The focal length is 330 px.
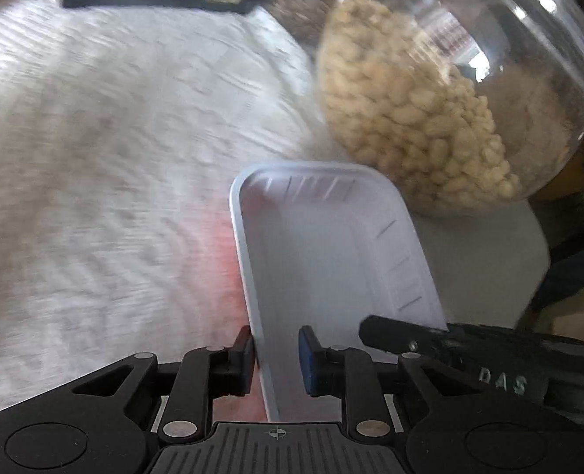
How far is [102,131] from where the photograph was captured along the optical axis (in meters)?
0.182

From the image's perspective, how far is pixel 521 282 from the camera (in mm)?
409

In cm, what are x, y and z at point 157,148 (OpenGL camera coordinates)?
(-8.7, 5.9, -19.7)

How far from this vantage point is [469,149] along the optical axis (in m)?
0.206

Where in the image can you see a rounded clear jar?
(428, 114)

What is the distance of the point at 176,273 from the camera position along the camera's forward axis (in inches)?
6.66

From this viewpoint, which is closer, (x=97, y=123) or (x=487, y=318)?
(x=97, y=123)

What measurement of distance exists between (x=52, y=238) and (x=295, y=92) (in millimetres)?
247

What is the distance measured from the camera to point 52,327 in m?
0.123

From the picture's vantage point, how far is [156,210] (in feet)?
0.587

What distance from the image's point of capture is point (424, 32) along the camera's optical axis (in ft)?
0.684

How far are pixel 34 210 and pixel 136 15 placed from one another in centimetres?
24.2

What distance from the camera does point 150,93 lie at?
0.704 feet

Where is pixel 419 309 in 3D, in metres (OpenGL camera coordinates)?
(0.077, -0.043, -0.184)

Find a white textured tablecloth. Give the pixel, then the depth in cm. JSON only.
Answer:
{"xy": [78, 163], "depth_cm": 16.5}

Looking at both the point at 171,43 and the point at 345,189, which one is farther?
the point at 171,43

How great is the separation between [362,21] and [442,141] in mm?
124

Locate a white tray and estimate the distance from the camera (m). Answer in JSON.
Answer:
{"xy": [319, 264], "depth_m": 0.205}

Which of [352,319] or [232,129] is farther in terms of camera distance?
[232,129]

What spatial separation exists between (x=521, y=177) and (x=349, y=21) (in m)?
0.195
